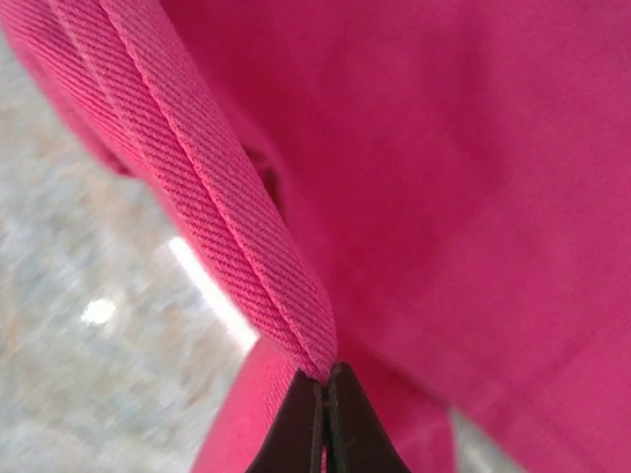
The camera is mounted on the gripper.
The distance of the pants at (x=219, y=186) from the spot at pixel (x=560, y=294) is about 165 mm.
The distance of the spot at pixel (x=374, y=100) from the spot at pixel (x=23, y=397) is about 314 mm.
The distance of the spot at pixel (x=292, y=407) from the spot at pixel (x=117, y=312) is about 243 mm.
The distance of the spot at pixel (x=148, y=194) from the spot at pixel (x=159, y=249) is about 33 mm.
The pants at (x=219, y=186) lies at roughly 96 mm from the camera.
Along the camera's viewing axis, the spot at pixel (x=159, y=249) is 268 mm out.
Along the camera's viewing axis, the spot at pixel (x=374, y=100) is 220 mm out.
Along the camera's viewing axis, the spot at pixel (x=560, y=294) is 196 mm out.
